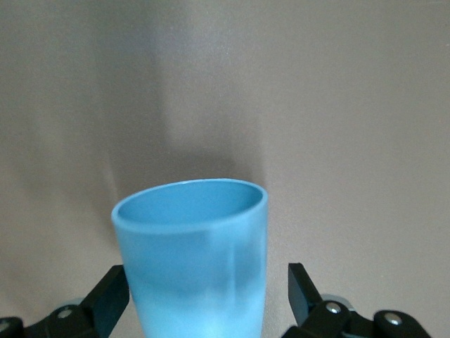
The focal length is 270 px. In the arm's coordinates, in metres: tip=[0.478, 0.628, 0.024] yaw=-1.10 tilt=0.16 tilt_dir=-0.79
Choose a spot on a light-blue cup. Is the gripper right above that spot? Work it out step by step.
Light-blue cup: pixel (193, 236)
Spot straight below the gripper: (208, 269)
Gap right in the picture ≈ -0.010 m
Gap up in the picture ≈ 0.037 m
Picture right, in the arm's axes = (cos(yaw), sin(yaw)) = (cos(-1.10), sin(-1.10)) = (0.454, -0.891)
Picture up, in the arm's axes = (-sin(yaw), cos(yaw)) = (0.891, 0.454)
Move = gap right × picture right + gap up × picture up = -0.010 × (0.454, -0.891) + 0.037 × (0.891, 0.454) = (0.028, 0.026) m
New position = tip + move = (0.478, 0.628) + (0.028, 0.026) = (0.506, 0.654) m
Distance to move = √(0.028² + 0.026²) = 0.038 m
Lined up (within 0.02 m)? 0.038 ≥ 0.02, so no
